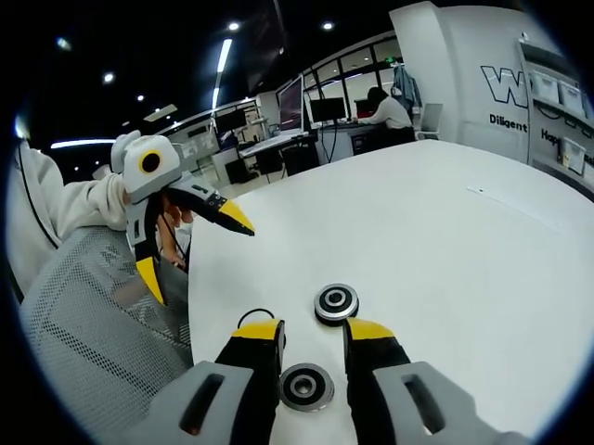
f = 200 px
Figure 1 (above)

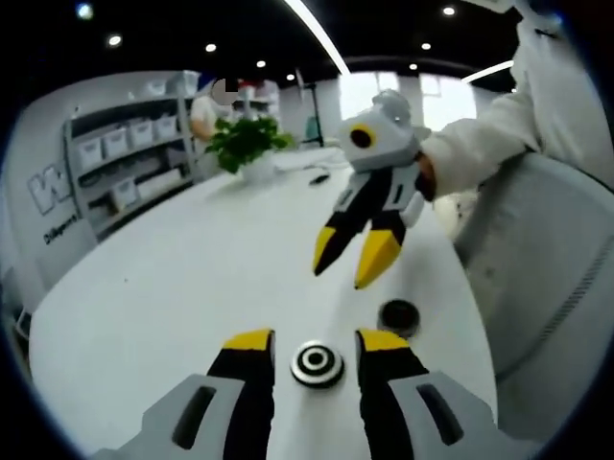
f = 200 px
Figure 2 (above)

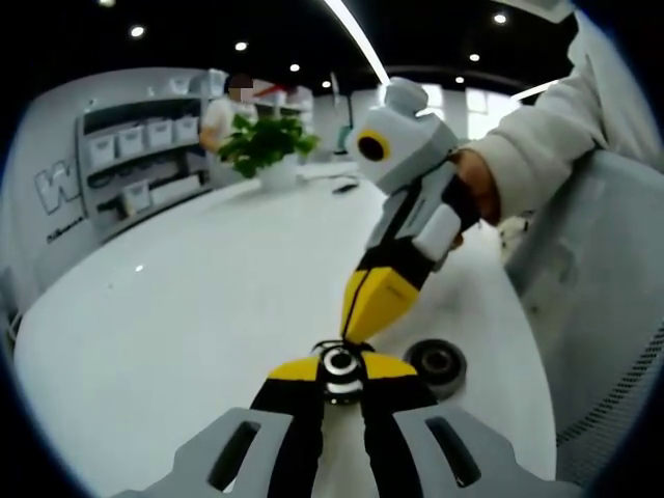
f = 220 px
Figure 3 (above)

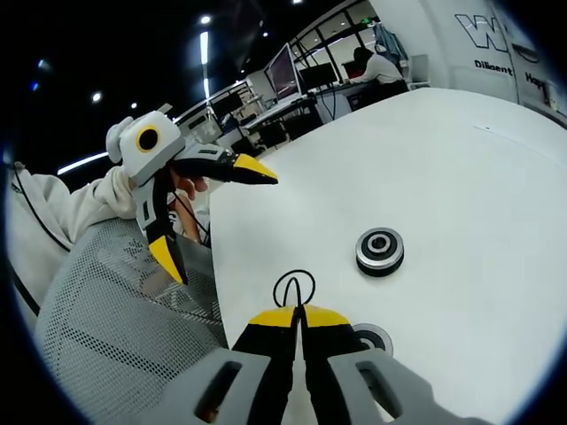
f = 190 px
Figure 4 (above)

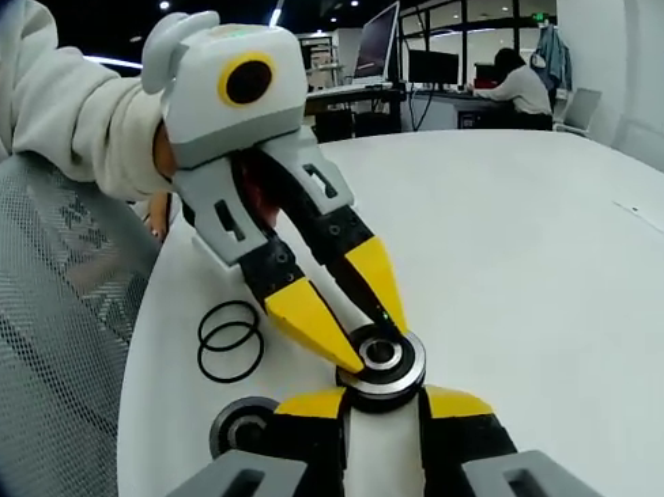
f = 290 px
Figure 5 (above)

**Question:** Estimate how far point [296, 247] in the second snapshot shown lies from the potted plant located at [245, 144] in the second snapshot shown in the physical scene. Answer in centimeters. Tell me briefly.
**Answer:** 55.5 cm

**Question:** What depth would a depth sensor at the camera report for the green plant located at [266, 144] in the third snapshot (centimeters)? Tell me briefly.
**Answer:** Close to 64.2 cm.

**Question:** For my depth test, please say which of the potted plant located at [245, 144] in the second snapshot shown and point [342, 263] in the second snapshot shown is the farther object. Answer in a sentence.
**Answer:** The potted plant located at [245, 144] in the second snapshot shown is more distant.

